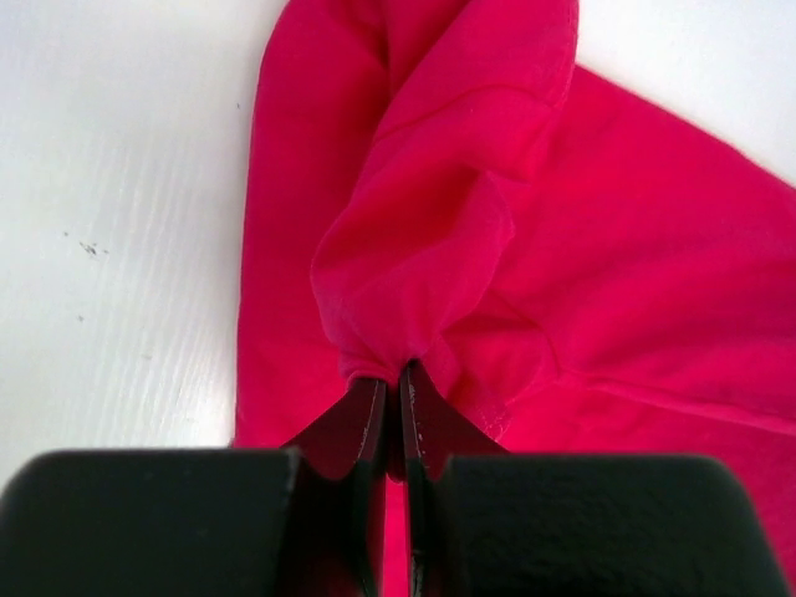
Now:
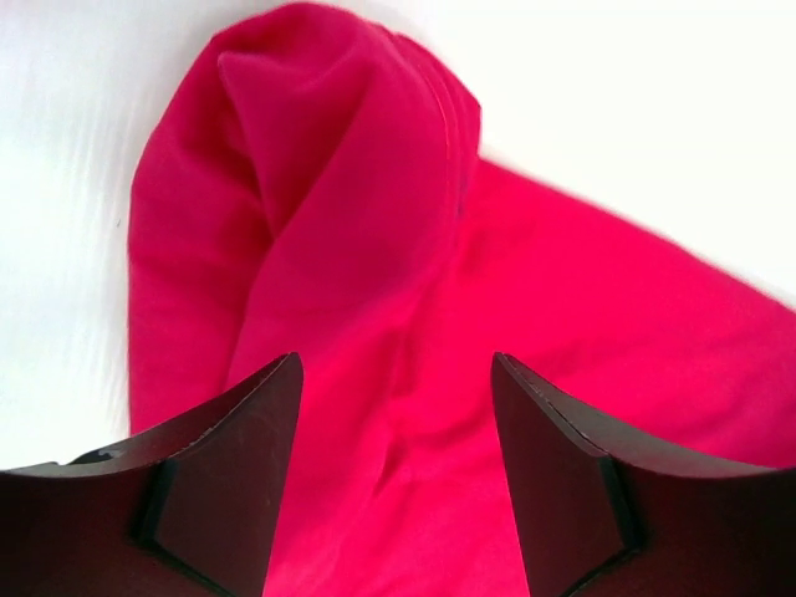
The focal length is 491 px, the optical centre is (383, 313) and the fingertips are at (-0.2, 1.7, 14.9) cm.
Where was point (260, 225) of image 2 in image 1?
[379, 90]
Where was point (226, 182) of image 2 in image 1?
[356, 49]
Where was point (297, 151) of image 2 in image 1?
[430, 11]
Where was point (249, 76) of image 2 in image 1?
out of view
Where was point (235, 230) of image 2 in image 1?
[358, 99]
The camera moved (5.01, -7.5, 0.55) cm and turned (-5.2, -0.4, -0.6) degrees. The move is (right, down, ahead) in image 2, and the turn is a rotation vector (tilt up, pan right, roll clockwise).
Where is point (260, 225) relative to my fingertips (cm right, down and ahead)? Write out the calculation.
Match in image 1: (379, 90)
Lens distortion: small
With the camera's turn undone = (379, 90) rotated by (5.2, 0.4, 0.6) degrees = (385, 34)
Disparity in y = 34 − 225 = -191 px
Pixels from centre = 34 − 313 = -279 px
Depth = (focal length × move down − pixels from centre × move ahead) ÷ disparity = (491 × (-7.5) − (-279) × 0.55) ÷ (-191) = (-3682.5 − (-153.45)) ÷ (-191) = -3529.05 ÷ (-191) = 18.5 cm
Right of the camera = (x − centre x) × depth ÷ focal length = (260 − 383) × 18.5 ÷ 491 = -4.6 cm
Down from the camera = (y − centre y) × depth ÷ focal length = (225 − 313) × 18.5 ÷ 491 = -3.3 cm
Offset = (right, down, depth) − fingertips = (-4.6, -3.3, 18.5) − (-0.2, 1.7, 14.9) = (-4.4, -5.0, 3.6) cm
Between the fingers? no
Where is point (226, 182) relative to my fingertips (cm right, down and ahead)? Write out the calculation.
Match in image 1: (356, 49)
Lens distortion: small
With the camera's turn undone = (356, 49) rotated by (5.2, 0.4, 0.6) degrees = (361, -12)
Disparity in y = -12 − 182 = -194 px
Pixels from centre = -12 − 313 = -325 px
Depth = (focal length × move down − pixels from centre × move ahead) ÷ disparity = (491 × (-7.5) − (-325) × 0.55) ÷ (-194) = (-3682.5 − (-178.75)) ÷ (-194) = -3503.75 ÷ (-194) = 18.1 cm
Right of the camera = (x − centre x) × depth ÷ focal length = (226 − 383) × 18.1 ÷ 491 = -5.8 cm
Down from the camera = (y − centre y) × depth ÷ focal length = (182 − 313) × 18.1 ÷ 491 = -4.8 cm
Offset = (right, down, depth) − fingertips = (-5.8, -4.8, 18.1) − (-0.2, 1.7, 14.9) = (-5.6, -6.5, 3.2) cm
Between the fingers? no
